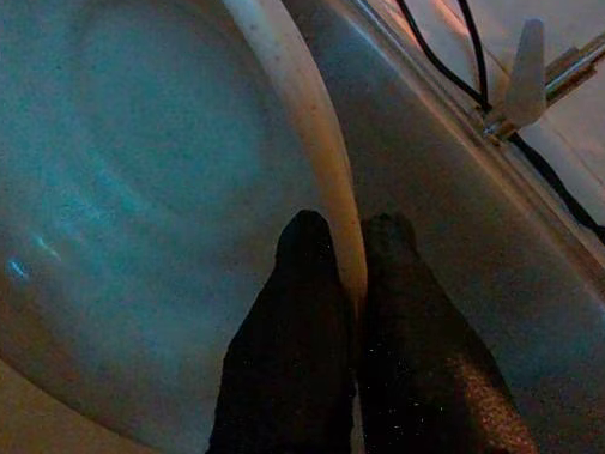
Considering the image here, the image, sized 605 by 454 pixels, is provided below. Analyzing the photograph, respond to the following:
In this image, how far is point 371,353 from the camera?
2.78 inches

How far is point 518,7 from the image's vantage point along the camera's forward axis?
38.3cm

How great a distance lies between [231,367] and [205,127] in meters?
0.074

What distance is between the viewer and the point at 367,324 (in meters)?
0.074

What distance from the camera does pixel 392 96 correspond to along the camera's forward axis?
0.381 m

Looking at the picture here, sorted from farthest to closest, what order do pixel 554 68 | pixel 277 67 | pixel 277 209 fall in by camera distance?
pixel 554 68
pixel 277 209
pixel 277 67

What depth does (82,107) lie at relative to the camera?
0.462 feet

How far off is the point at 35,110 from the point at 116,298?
0.065m

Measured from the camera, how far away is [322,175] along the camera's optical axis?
6.6 cm

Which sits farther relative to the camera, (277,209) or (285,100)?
(277,209)

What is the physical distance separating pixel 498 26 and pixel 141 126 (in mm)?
365

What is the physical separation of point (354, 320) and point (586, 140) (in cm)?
44.2

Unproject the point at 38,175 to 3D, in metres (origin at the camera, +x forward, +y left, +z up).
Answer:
(0.158, 0.086, 0.017)

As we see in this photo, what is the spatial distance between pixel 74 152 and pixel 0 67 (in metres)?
0.031

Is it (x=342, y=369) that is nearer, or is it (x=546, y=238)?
(x=342, y=369)

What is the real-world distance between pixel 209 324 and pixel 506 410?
0.105 metres

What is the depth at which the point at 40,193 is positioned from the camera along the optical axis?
16.0 centimetres

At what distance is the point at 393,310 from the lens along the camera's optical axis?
0.069 m

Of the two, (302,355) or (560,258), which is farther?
(560,258)

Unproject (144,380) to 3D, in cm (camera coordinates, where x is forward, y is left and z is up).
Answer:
(15.7, 5.1, -4.9)

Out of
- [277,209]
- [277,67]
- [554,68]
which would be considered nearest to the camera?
[277,67]

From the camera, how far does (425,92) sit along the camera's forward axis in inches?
14.89

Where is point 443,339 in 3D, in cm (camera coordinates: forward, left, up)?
(6.4, -1.9, -1.5)
